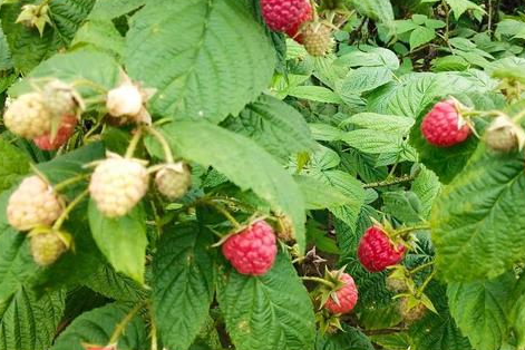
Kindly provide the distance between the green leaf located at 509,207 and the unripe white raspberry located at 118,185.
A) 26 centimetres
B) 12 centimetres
B
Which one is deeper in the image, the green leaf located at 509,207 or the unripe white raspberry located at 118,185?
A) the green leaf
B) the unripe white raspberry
A
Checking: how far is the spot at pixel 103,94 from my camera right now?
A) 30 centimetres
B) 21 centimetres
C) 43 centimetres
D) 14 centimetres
A
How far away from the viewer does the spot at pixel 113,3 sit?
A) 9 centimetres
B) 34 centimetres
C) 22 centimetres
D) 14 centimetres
B
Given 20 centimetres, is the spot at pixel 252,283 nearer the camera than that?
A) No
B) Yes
A
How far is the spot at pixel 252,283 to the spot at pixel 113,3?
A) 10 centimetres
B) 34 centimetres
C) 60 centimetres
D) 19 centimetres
A
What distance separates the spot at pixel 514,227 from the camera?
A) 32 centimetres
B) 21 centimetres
A
